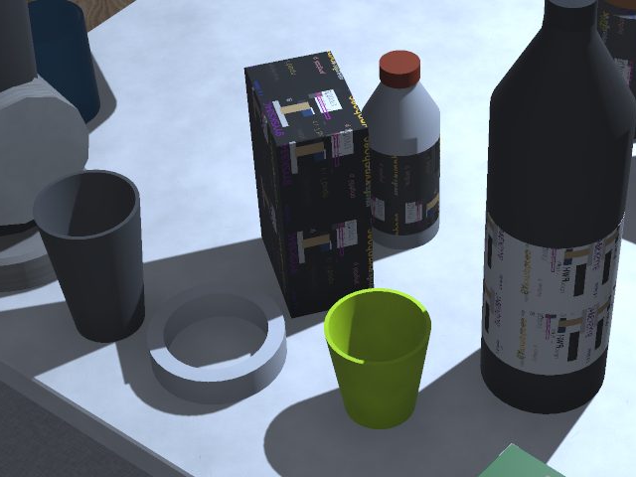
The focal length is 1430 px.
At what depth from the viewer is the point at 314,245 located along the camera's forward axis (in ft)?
3.359

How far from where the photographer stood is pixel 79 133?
1062mm

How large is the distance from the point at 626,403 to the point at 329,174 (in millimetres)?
260

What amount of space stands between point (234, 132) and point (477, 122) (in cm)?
21.1

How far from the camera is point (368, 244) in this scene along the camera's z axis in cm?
103.7

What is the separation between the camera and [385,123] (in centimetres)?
104.4

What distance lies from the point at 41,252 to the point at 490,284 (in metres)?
0.356

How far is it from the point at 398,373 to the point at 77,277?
0.791ft

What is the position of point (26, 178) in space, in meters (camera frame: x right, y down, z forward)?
(-0.215, -0.044, 1.053)

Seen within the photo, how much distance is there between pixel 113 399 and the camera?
39.98 inches

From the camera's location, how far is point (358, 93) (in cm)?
127.2

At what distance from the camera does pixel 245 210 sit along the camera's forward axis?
3.811 feet

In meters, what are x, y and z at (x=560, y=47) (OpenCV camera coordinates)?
(0.139, -0.109, 0.816)

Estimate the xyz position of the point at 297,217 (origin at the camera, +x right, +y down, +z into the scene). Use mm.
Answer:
(-14, -15, 1002)

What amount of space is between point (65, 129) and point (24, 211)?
0.070 m

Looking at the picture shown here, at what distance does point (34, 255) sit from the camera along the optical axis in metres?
1.085

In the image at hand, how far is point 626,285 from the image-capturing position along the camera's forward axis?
3.525 ft
